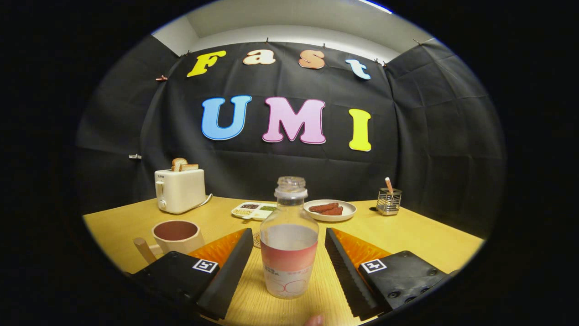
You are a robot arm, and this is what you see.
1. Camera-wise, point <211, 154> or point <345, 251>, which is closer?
Point <345, 251>.
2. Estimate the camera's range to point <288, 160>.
75.9 centimetres.
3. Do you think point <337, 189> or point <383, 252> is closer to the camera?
Point <383, 252>.
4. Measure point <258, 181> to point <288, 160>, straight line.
19.3 centimetres.
